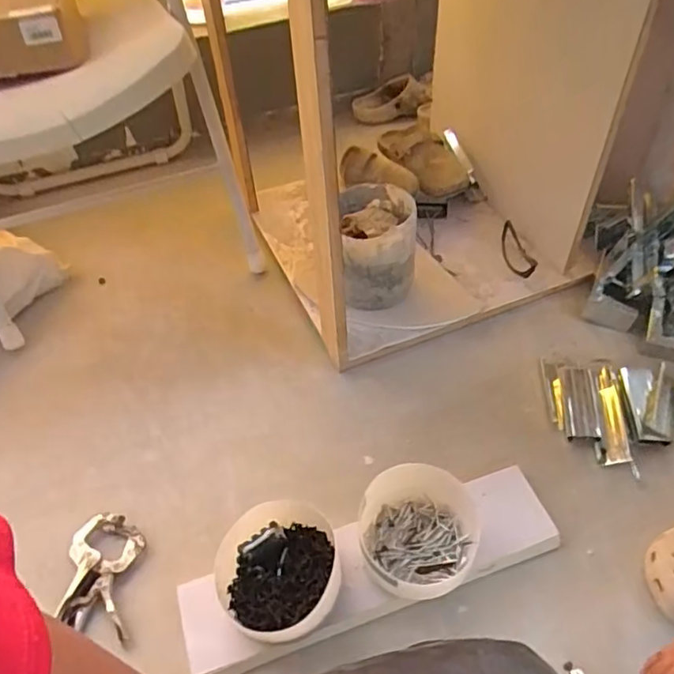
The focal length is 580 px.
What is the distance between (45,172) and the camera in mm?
1323

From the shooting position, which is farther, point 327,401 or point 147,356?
point 147,356

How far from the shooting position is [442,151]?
1.18 metres

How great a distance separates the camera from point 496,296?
1.05 meters

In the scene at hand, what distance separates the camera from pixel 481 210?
1.19 metres

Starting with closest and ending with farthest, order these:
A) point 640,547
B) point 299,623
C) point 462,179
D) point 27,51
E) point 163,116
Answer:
1. point 299,623
2. point 640,547
3. point 27,51
4. point 462,179
5. point 163,116

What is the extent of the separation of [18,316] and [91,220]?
0.812 ft

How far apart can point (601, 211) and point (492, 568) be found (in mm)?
705

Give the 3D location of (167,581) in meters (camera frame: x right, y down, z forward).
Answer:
(-0.223, 0.324, 0.757)

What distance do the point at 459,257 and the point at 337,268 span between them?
1.184 feet

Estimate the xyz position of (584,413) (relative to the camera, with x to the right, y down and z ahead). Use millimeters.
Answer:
(385, 119, 868)

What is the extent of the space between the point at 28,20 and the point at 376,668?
2.912 ft

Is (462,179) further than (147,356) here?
Yes

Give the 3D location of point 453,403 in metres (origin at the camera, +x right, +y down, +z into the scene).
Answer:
(0.187, 0.106, 0.901)

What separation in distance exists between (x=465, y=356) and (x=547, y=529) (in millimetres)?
328

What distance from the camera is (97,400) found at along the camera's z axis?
994 mm

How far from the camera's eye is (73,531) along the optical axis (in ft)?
2.56

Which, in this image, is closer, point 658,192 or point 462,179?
point 658,192

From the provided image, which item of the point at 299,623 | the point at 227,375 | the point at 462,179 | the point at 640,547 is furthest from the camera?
the point at 462,179

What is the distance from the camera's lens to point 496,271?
1.08 m

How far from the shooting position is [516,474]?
0.79 m

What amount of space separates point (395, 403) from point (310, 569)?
1.013ft

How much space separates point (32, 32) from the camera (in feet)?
2.83
